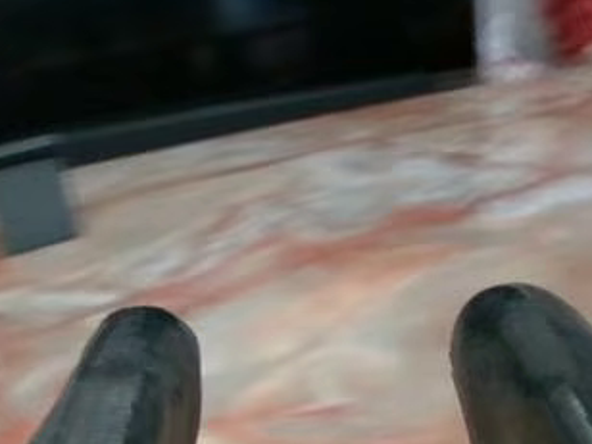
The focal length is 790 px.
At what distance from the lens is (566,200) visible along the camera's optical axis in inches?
21.09

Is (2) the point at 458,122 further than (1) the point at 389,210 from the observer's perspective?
Yes

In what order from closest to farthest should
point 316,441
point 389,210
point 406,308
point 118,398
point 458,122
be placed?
point 118,398, point 316,441, point 406,308, point 389,210, point 458,122

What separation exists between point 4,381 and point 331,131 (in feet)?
1.600

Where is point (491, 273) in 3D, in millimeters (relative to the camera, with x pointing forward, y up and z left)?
(449, -31, -112)

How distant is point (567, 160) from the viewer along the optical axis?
61.3 centimetres

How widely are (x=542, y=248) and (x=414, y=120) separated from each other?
1.219 ft

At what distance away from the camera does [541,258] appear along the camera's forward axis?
45.7cm

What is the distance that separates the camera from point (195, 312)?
45.5 centimetres

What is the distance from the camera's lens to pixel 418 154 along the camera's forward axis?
69.1 cm

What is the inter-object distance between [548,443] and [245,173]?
653 mm

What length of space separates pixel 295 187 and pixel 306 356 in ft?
0.931

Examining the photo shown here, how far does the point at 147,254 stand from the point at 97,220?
11.8 cm

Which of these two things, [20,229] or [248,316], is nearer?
[248,316]

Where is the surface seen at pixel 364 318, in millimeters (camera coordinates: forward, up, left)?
(419, -53, -37)

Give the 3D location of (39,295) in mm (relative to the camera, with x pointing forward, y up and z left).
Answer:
(519, -50, 174)

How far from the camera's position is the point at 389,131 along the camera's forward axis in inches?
30.86

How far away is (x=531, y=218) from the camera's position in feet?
1.691

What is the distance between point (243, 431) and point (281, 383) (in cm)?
4.0

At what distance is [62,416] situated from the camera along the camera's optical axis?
0.235ft

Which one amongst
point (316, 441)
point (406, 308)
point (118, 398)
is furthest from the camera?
point (406, 308)

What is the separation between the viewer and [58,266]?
1.854 feet
